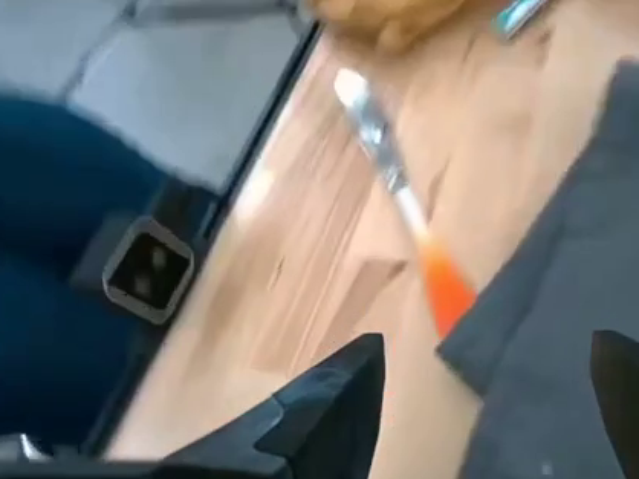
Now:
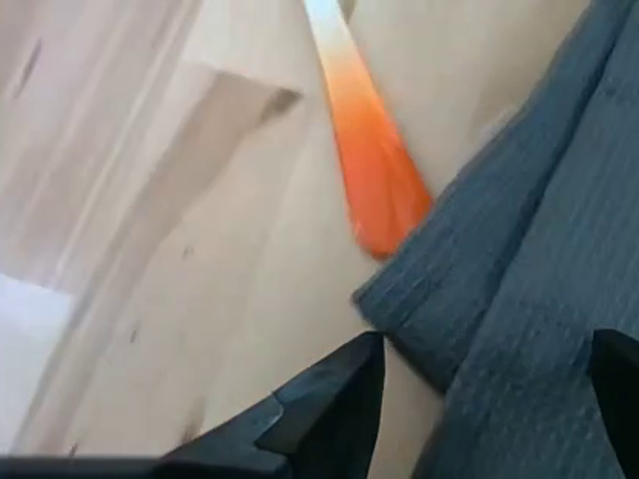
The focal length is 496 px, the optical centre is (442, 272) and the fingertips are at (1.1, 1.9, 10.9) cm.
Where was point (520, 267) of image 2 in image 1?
[526, 325]
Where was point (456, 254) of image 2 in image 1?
[488, 327]
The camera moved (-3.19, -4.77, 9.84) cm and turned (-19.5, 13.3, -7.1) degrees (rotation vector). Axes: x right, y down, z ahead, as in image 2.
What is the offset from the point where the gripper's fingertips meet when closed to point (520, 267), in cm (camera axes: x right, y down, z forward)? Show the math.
In image 1: (526, 325)
Lens distortion: small
With the camera's turn undone = (526, 325) rotated by (19.5, -13.3, 7.1) degrees = (413, 157)
Parallax in y = 157 - 267 = -110 px
Pixels from centre = 157 - 272 = -115 px
Depth = (focal length × move down - pixels from centre × move ahead) / parallax = (496 × (-4.77) - (-115) × 9.84) / (-110) = (-2365.92 - (-1131.6)) / (-110) = -1234.32 / (-110) = 11.2 cm
Right of the camera = (x - centre x) × depth / focal length = (520 - 442) × 11.2 / 496 = 1.8 cm
Down from the camera = (y - centre y) × depth / focal length = (267 - 272) × 11.2 / 496 = -0.1 cm
Offset = (right, down, depth) - fingertips = (1.8, -0.1, 11.2) - (1.1, 1.9, 10.9) = (0.7, -2.0, 0.3) cm
Would closing now pinch that exact spot? maybe
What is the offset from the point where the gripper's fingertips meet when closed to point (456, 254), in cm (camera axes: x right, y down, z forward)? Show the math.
In image 1: (488, 327)
Lens distortion: small
With the camera's turn undone = (488, 327) rotated by (19.5, -13.3, 7.1) degrees = (375, 153)
Parallax in y = 153 - 254 = -101 px
Pixels from centre = 153 - 272 = -119 px
Depth = (focal length × move down - pixels from centre × move ahead) / parallax = (496 × (-4.77) - (-119) × 9.84) / (-101) = (-2365.92 - (-1170.96)) / (-101) = -1194.96 / (-101) = 11.8 cm
Right of the camera = (x - centre x) × depth / focal length = (456 - 442) × 11.8 / 496 = 0.3 cm
Down from the camera = (y - centre y) × depth / focal length = (254 - 272) × 11.8 / 496 = -0.4 cm
Offset = (right, down, depth) - fingertips = (0.3, -0.4, 11.8) - (1.1, 1.9, 10.9) = (-0.8, -2.3, 0.9) cm
Would closing now pinch that exact spot? no
